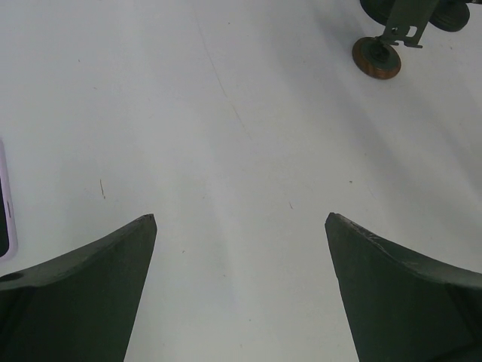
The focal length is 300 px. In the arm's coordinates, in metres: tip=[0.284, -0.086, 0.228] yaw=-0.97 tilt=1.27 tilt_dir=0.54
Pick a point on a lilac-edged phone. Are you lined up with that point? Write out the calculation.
Lilac-edged phone: pixel (7, 224)
Going straight down, the gripper lands at: (206, 265)
Error right in the image: about -0.213 m
Error up in the image: about 0.036 m
Image right, in the arm's axes = (cos(yaw), sin(yaw)) = (cos(-0.97), sin(-0.97)) = (0.565, -0.825)
Image up, in the arm's axes = (-sin(yaw), cos(yaw)) = (0.825, 0.565)
Move = error right * image right + error up * image up = -0.213 * (0.565, -0.825) + 0.036 * (0.825, 0.565) = (-0.091, 0.196) m
Target = tip + move = (0.284, -0.086) + (-0.091, 0.196) = (0.193, 0.110) m
Length of the move = sqrt((-0.091)^2 + 0.196^2) = 0.216 m
Lined up (within 0.02 m)? 0.216 >= 0.02, so no
